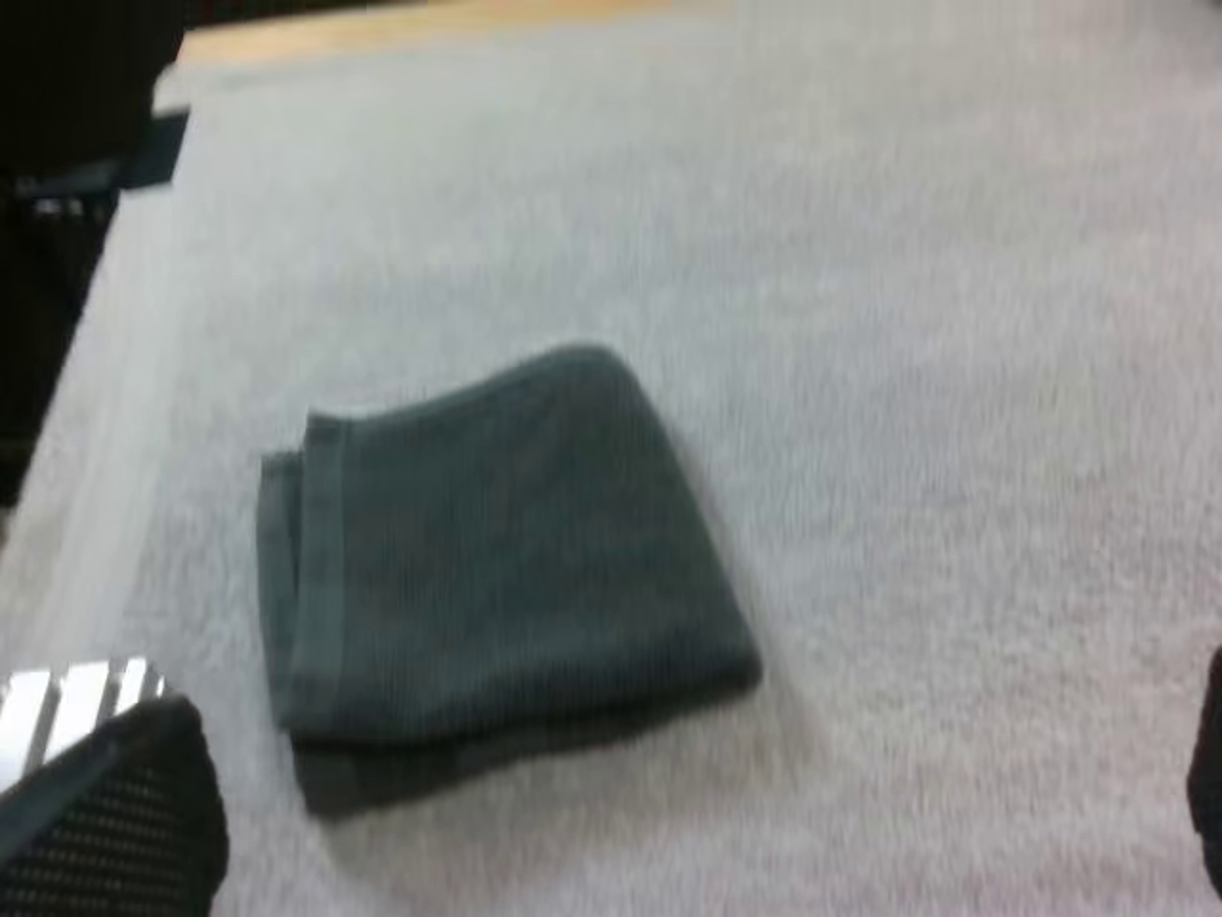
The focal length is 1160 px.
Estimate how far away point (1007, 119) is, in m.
0.51
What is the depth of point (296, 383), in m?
0.45
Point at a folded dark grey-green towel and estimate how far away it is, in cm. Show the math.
Position in the image: (499, 575)
Opposite edges: (258, 588), (700, 510)
Size in the image = √((700 − 258)² + (588 − 510)²) = 449 px
Real size ≈ 14.0 cm
Depth = focal length × real size / size in the image = 1160 × 14.0 / 449 = 36.2 cm
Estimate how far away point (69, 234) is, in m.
0.58
